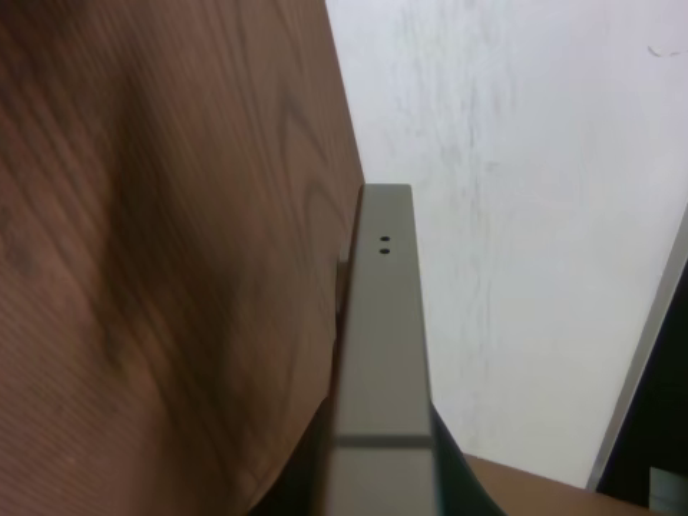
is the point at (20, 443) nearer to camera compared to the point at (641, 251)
Yes.
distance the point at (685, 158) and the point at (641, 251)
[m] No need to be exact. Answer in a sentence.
I'd say 0.12m.
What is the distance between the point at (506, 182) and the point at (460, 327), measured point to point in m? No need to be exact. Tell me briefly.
roughly 0.29m
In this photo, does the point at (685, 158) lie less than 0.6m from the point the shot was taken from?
Yes.
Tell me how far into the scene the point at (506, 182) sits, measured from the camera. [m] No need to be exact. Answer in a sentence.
It's roughly 0.50m from the lens.
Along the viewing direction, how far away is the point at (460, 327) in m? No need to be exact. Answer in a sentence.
It's roughly 0.72m from the lens.
